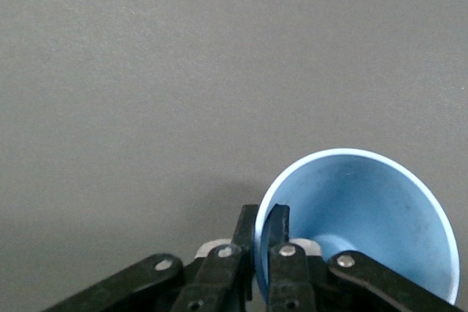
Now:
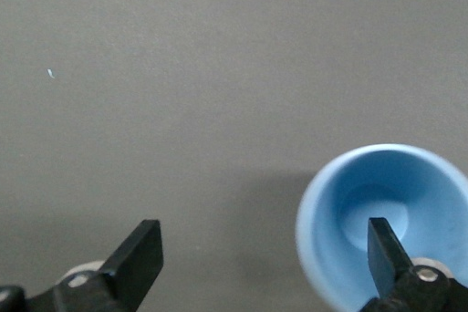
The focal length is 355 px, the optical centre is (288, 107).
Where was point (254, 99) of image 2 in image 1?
[219, 108]
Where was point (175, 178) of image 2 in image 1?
[132, 200]
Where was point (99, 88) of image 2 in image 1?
[38, 100]
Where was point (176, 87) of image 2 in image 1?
[130, 96]
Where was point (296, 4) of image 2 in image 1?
[262, 0]
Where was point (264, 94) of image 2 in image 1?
[230, 101]
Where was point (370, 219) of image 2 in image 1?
on the gripper
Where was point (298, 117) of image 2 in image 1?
[269, 125]
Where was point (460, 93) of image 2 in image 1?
[440, 94]
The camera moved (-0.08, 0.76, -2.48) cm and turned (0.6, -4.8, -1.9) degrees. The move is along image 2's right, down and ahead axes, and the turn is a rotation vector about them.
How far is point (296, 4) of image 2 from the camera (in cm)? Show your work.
Match in image 1: (262, 0)
Lens distortion: small
With the camera's turn undone = (262, 0) rotated by (-0.6, 4.8, 1.9) degrees = (295, 4)
Disparity in x = 295 - 296 = -1 px, too small to triangulate
Depth ≈ 28.0 cm
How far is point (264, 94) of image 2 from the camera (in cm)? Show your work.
Match in image 1: (230, 101)
Lens distortion: small
With the camera's turn undone = (230, 101) rotated by (-0.6, 4.8, 1.9) degrees = (260, 103)
Disparity in y = 103 - 94 = 9 px, too small to triangulate
Depth ≈ 26.9 cm
